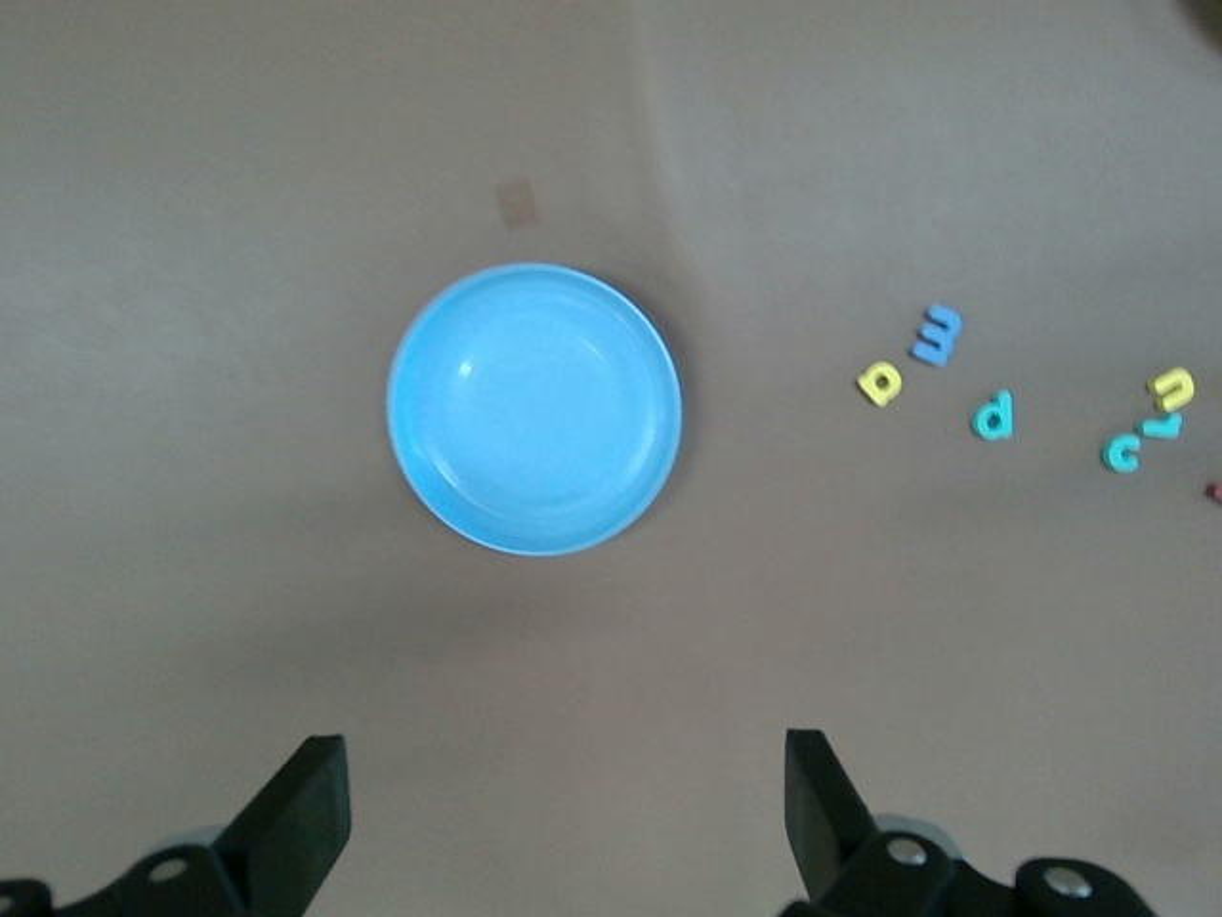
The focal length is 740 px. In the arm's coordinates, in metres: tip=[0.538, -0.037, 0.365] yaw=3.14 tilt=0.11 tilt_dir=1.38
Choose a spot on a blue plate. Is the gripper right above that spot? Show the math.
Blue plate: at (537, 405)
Spot straight below the gripper: (612, 453)
Offset right in the picture ~ -0.051 m
Offset up in the picture ~ 0.035 m
Picture right, in the arm's axes = (cos(yaw), sin(yaw)) = (cos(3.14), sin(3.14)) = (-1.000, 0.002)
Picture up, in the arm's axes = (-sin(yaw), cos(yaw)) = (-0.002, -1.000)
Move = offset right * picture right + offset up * picture up = -0.051 * (-1.000, 0.002) + 0.035 * (-0.002, -1.000) = (0.051, -0.035) m
Goal = tip + move = (0.538, -0.037) + (0.051, -0.035) = (0.589, -0.072) m
Length of the move = sqrt(0.051**2 + (-0.035)**2) = 0.062 m
Lined up (within 0.02 m)? 0.062 >= 0.02, so no
